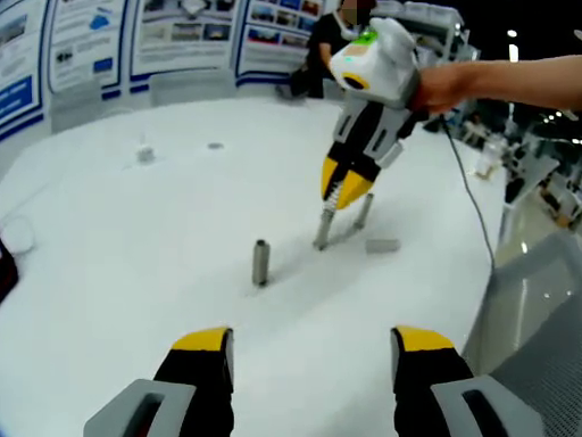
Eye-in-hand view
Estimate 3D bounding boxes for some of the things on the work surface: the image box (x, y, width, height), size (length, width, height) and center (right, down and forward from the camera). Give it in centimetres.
1. gray metal cylinder: [252, 239, 19, 48]; [1.4, 1.3, 5.6]; [-3.0, 4.7, 23.6] cm

